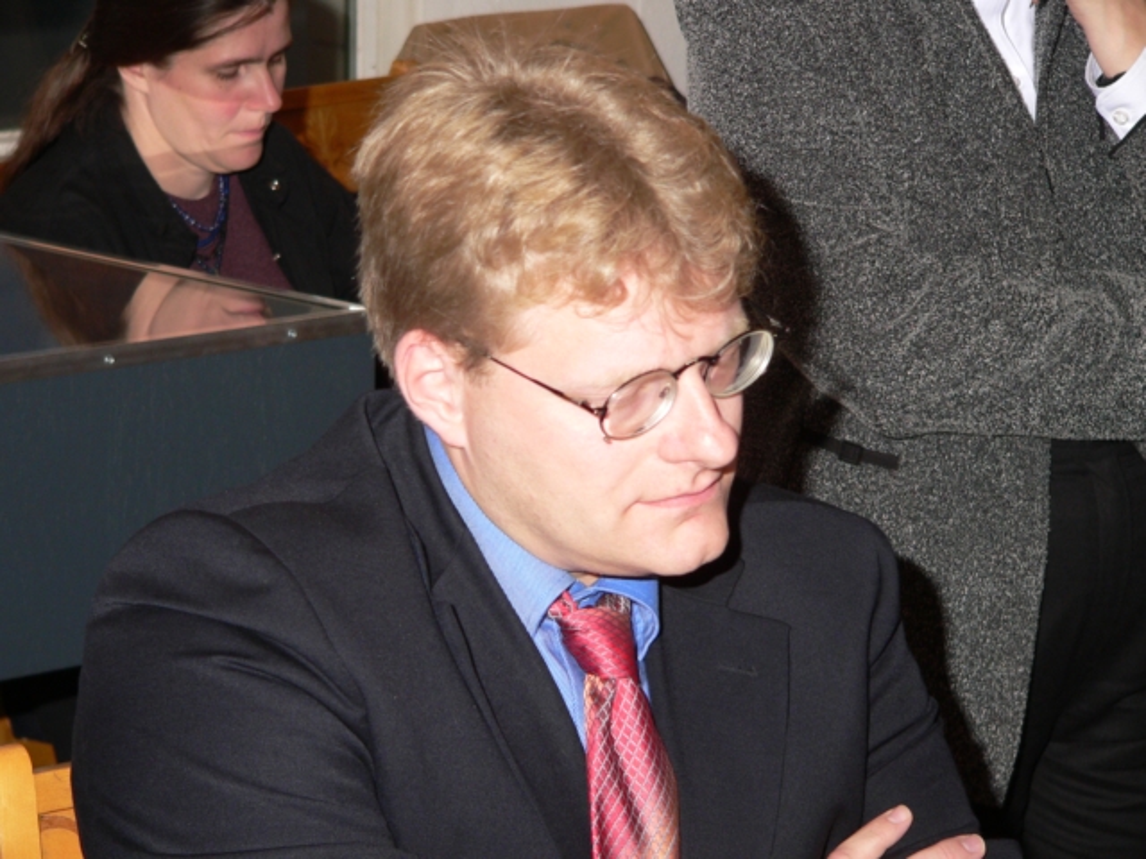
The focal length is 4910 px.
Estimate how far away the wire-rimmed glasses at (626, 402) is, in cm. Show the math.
Edge pixels: (494, 363), (776, 334)
Actual size ~ 13.9 cm
Size in pixels = sqrt((776 - 494)**2 + (363 - 334)**2) = 283 px
Distance from the camera = focal length * actual size / size in pixels = 4910 * 13.9 / 283 = 241.2 cm
